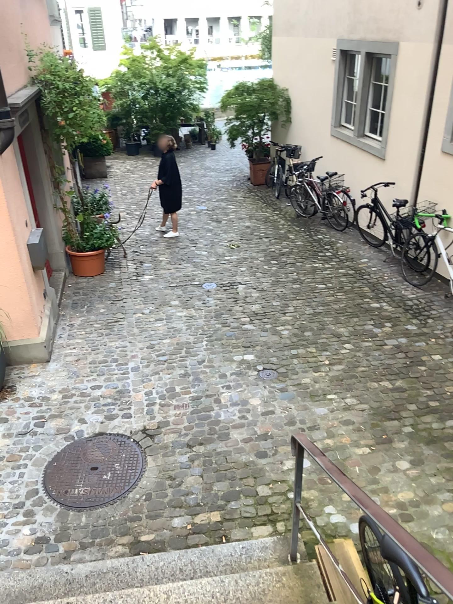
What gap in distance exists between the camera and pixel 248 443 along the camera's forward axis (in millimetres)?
3783

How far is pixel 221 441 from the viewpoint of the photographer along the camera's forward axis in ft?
12.5

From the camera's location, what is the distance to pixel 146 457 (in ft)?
12.1

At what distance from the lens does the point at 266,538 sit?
2969mm

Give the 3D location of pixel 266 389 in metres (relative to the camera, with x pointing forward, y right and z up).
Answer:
(4.38, 0.36, -0.82)

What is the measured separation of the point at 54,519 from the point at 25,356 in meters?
1.92

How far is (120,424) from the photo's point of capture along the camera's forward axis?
402cm

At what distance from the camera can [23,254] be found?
449 cm

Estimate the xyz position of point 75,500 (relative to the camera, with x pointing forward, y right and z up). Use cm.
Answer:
(336, -100, -137)

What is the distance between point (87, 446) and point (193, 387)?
104 centimetres

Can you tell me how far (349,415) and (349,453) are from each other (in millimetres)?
446

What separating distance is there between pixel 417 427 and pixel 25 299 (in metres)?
3.51

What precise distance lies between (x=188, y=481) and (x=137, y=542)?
0.57 metres

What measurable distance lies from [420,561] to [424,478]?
7.82ft

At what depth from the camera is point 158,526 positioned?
313 cm

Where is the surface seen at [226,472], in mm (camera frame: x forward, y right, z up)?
(3531, 7, -1242)

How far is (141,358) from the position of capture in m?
4.88

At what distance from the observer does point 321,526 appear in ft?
8.48
